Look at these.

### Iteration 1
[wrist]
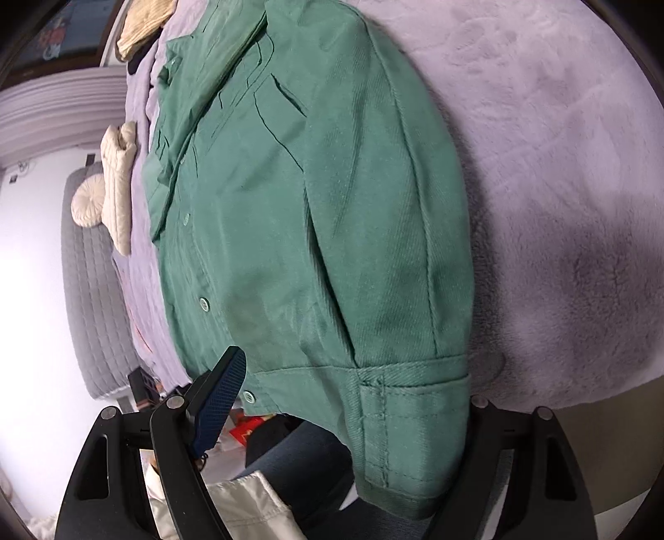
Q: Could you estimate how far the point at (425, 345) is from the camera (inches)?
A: Approximately 3.0 inches.
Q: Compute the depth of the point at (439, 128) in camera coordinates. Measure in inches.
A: 2.7 inches or so.
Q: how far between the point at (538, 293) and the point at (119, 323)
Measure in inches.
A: Roughly 65.4 inches.

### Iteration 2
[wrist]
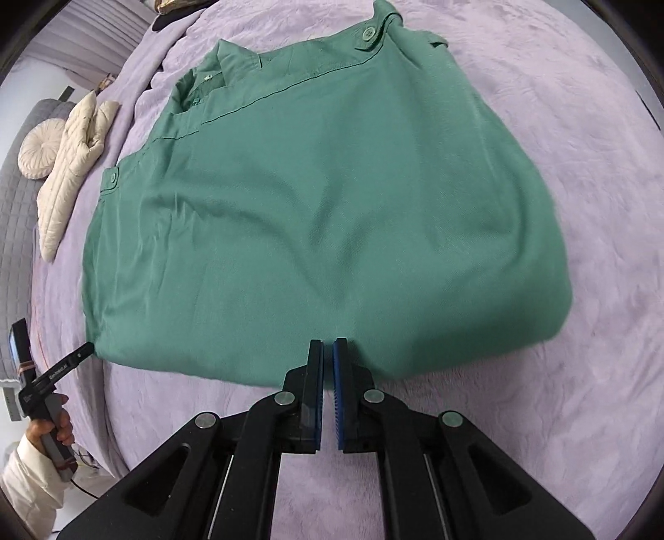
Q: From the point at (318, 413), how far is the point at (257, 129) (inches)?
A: My estimate is 8.0 inches.
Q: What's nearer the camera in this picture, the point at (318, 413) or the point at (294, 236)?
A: Pretty sure it's the point at (318, 413).
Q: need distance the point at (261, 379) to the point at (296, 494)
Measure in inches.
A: Somewhere around 3.7 inches.
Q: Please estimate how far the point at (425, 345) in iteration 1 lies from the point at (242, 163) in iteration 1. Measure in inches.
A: Somewhere around 6.3 inches.
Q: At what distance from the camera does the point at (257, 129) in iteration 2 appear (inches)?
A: 7.0 inches or so.

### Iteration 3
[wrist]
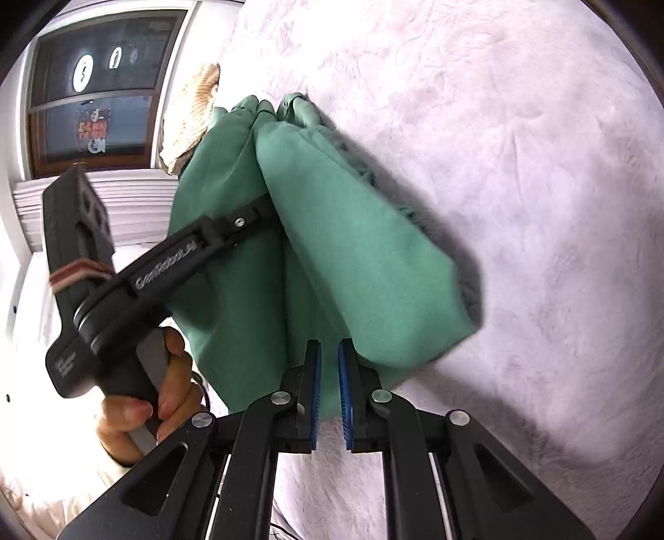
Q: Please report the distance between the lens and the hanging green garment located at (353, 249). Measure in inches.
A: About 4.5 inches from the camera.

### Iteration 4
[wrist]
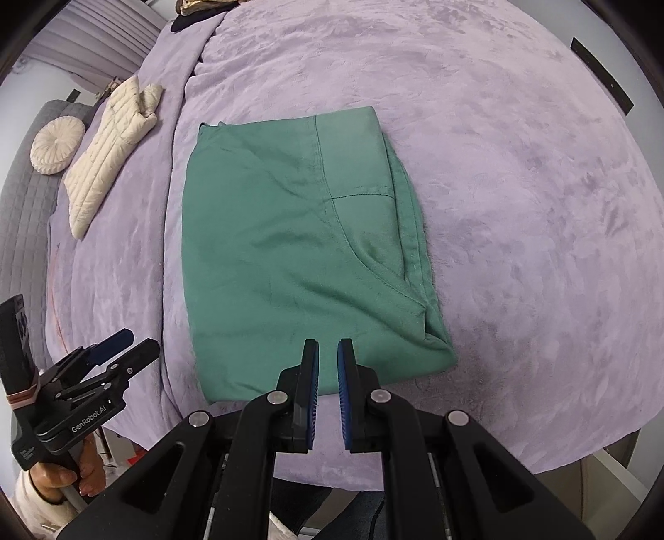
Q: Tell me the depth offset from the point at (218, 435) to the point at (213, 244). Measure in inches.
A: The point at (213, 244) sits 7.0 inches further back.
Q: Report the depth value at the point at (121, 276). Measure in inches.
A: About 14.3 inches from the camera.
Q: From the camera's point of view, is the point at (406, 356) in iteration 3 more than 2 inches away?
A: Yes
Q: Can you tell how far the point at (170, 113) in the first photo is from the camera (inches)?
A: Its depth is about 12.0 inches.
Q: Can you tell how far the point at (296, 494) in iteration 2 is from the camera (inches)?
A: About 5.3 inches.
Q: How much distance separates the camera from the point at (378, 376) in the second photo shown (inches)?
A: I'd say 4.9 inches.
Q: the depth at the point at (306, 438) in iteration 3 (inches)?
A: It's 2.6 inches away.
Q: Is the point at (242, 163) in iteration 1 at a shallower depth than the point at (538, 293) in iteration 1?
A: No
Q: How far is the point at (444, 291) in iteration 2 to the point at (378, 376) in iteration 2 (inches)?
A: Estimated: 2.1 inches.
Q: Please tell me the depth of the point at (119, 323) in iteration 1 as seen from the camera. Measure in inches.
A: 43.7 inches from the camera.
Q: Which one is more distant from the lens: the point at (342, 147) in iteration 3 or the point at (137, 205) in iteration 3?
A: The point at (137, 205) in iteration 3 is further away.
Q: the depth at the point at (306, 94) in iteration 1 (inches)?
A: That's 4.3 inches.
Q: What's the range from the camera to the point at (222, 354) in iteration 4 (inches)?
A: Its depth is about 8.5 inches.
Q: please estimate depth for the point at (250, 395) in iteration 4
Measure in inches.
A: Roughly 8.1 inches from the viewpoint.
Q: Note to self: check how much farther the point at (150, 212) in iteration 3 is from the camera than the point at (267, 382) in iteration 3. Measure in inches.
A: 63.1 inches.
